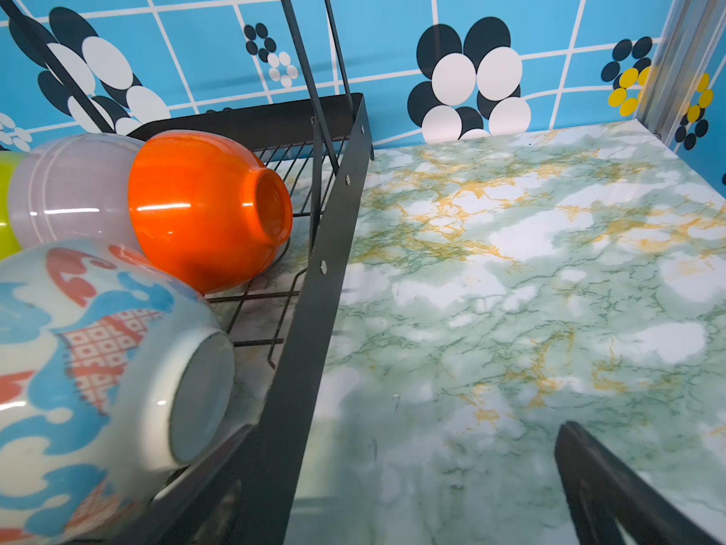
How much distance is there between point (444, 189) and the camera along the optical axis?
0.30 meters

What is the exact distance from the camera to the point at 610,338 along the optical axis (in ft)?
0.55

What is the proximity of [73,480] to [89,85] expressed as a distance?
509 millimetres

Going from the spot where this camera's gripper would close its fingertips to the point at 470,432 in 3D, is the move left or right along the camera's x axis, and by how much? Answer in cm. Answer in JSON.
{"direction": "right", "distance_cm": 4.5}

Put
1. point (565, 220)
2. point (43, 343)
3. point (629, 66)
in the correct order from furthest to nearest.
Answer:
point (629, 66)
point (565, 220)
point (43, 343)

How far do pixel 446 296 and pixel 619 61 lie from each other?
36.7cm

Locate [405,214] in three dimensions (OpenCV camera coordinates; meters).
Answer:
(0.043, -0.053, 0.289)

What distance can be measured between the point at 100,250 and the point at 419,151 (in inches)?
12.68

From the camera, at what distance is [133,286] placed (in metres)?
0.13

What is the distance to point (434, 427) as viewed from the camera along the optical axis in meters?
0.16

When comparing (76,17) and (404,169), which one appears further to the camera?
(76,17)

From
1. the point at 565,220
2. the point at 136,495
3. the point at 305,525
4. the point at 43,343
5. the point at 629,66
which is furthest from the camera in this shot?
the point at 629,66

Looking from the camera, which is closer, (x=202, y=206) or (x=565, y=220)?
(x=202, y=206)

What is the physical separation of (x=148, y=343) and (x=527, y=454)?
0.17 m

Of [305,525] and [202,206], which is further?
[202,206]

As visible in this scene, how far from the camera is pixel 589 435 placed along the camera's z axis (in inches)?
3.00

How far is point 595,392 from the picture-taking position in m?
0.15

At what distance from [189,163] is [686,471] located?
29.3 cm

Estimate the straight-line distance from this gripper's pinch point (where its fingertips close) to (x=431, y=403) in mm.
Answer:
82

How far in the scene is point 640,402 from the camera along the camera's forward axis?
0.471ft

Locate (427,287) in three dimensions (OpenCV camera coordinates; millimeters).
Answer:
(50, 10, 225)

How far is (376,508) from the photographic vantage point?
0.15 meters

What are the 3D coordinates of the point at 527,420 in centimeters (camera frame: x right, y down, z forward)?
(8.8, 7.3, 15.3)

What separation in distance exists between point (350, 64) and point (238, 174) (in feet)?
0.87

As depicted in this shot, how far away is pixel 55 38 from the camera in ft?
1.34

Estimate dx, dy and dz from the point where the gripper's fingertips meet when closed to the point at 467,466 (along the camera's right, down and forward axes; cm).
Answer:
(3.9, 4.1, 5.2)

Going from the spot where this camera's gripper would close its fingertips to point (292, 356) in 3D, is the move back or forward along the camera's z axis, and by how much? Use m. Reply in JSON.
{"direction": "forward", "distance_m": 0.050}
